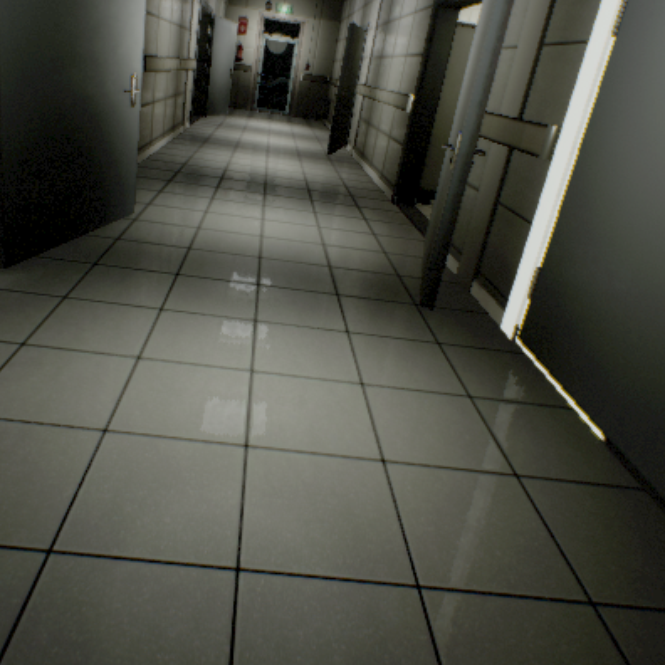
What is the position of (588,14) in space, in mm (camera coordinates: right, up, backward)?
(1320, 1653, -2717)

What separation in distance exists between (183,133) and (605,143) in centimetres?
742

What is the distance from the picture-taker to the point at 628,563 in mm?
1883

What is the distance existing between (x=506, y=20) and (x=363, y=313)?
1.72 m

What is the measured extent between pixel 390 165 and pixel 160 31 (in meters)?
3.25

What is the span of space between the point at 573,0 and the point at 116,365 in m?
3.03

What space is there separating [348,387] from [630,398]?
111 cm

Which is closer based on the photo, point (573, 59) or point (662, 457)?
point (662, 457)

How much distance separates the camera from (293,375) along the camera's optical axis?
8.05 ft

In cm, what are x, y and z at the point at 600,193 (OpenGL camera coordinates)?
(122, 65, -254)

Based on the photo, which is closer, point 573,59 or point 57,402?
point 57,402

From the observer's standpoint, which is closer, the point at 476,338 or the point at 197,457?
the point at 197,457

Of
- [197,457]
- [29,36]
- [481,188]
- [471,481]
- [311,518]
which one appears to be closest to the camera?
[311,518]

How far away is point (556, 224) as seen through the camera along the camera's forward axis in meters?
2.88

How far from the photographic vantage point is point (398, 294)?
141 inches

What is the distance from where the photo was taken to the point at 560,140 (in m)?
2.87

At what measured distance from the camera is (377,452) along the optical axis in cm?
210

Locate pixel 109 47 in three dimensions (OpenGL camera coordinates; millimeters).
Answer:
(-1426, 1821, -3106)

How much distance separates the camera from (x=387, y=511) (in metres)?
1.85

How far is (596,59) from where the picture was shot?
2594mm

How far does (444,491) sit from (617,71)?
203 cm

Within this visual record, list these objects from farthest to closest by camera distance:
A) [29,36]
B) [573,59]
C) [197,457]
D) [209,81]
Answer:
1. [209,81]
2. [573,59]
3. [29,36]
4. [197,457]

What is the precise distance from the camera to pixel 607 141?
2514mm
